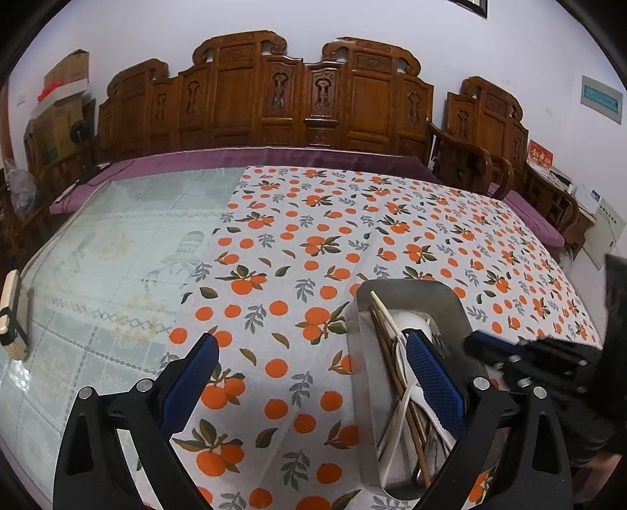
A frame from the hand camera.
<question>the depth at pixel (410,308)?
Options: 21.8 inches | 10.8 inches | 44.3 inches | 5.3 inches</question>
<answer>10.8 inches</answer>
<question>Which is closer to the camera if you compare pixel (361,96) and pixel (517,241)?
Options: pixel (517,241) | pixel (361,96)</question>
<answer>pixel (517,241)</answer>
<question>How far from pixel (336,327) is pixel (315,285)?
Options: 5.1 inches | 2.6 inches</question>
<answer>2.6 inches</answer>
<question>From the camera, how far is pixel (316,116)?
Options: 40.9 inches | 82.2 inches | 20.4 inches | 10.2 inches</question>
<answer>40.9 inches</answer>
<question>What depth does the camera see pixel (337,60) at?
Options: 50.5 inches | 34.9 inches</question>
<answer>34.9 inches</answer>
<question>From this vantage point, how far off is pixel (315,285)?
Options: 11.9 inches | 102.1 inches | 49.9 inches | 24.4 inches</question>
<answer>11.9 inches</answer>
